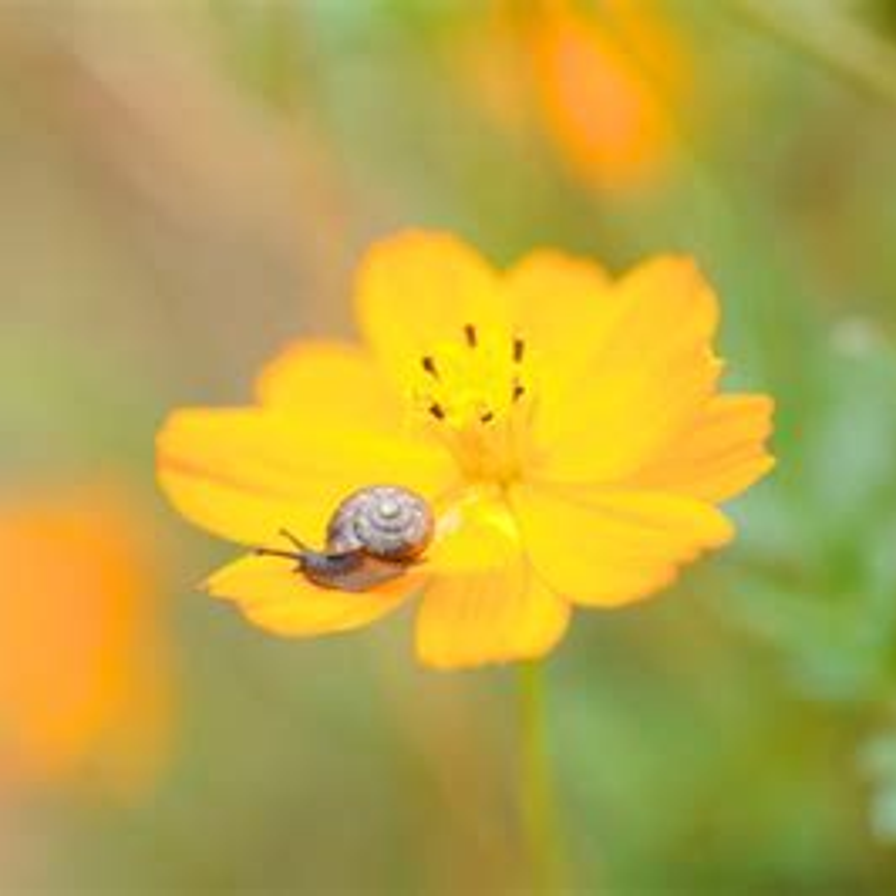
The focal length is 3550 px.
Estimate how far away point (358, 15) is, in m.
0.403
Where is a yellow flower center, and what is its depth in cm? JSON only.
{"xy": [480, 399], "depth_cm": 30.1}
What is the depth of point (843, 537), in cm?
34.7
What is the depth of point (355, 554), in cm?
28.8
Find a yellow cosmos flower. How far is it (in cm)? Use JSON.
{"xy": [490, 442], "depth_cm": 30.7}
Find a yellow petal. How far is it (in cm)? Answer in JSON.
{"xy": [281, 469], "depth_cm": 30.5}
